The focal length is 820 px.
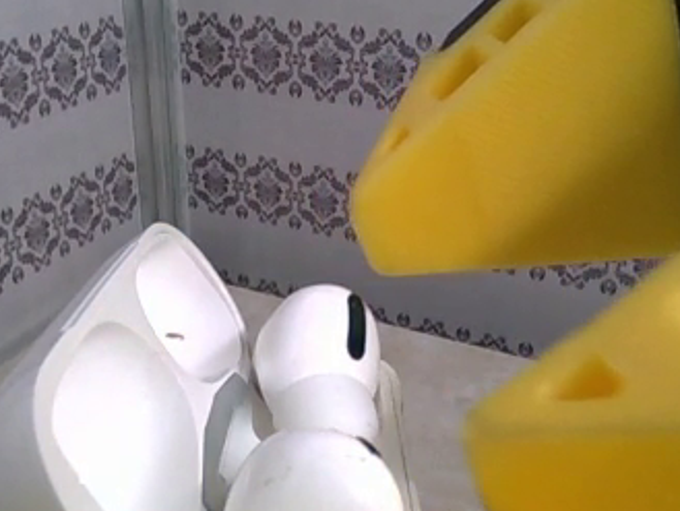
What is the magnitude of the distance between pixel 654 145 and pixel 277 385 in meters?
0.078

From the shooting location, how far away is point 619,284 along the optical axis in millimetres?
689

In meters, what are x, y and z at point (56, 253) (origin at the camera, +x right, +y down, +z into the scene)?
(-0.259, -0.002, 0.732)

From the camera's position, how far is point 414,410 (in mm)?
607

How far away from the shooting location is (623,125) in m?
0.129

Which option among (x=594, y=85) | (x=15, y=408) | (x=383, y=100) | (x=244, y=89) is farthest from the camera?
(x=244, y=89)

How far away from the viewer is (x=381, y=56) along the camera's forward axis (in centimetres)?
69.9

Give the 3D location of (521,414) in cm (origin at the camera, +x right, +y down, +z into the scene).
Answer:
(1.6, 1.4, 7.0)

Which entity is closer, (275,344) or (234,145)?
(275,344)

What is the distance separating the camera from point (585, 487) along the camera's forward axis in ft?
0.217

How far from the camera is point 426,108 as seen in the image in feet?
0.420

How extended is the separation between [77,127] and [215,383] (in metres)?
0.684

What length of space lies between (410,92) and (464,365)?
21.57 inches

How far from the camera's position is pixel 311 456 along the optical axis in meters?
0.065

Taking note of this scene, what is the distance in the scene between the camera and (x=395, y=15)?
67.9 centimetres

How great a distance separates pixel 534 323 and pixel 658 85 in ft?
2.058

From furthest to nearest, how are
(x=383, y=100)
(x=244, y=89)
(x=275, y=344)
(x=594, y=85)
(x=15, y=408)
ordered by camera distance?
(x=244, y=89) → (x=383, y=100) → (x=594, y=85) → (x=275, y=344) → (x=15, y=408)

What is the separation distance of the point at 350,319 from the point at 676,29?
0.232 ft

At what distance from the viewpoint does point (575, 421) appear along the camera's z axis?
0.215 ft

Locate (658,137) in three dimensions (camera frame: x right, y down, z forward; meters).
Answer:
(0.050, -0.019, 0.131)

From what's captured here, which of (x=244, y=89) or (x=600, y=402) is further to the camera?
(x=244, y=89)

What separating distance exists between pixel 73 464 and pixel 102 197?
2.463 ft

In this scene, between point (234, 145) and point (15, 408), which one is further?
point (234, 145)
